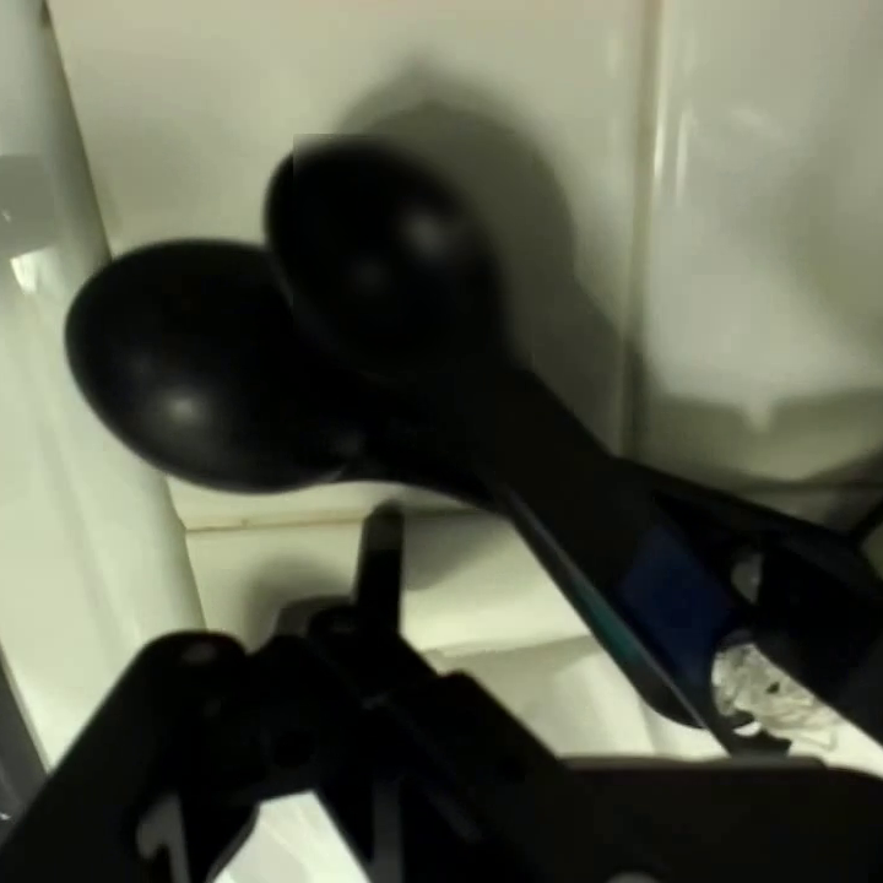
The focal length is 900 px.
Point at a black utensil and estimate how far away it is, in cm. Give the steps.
Location: (382, 253)
Opposite edges: (287, 160), (727, 640)
Size in the image = sqrt((727 - 287)^2 + (640 - 160)^2) = 651 px
Real size: about 9.2 cm
Distance = focal length * real size / size in the image = 900 * 9.2 / 651 = 12.7 cm
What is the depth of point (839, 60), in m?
0.124
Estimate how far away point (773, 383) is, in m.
0.151
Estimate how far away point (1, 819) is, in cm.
20.7
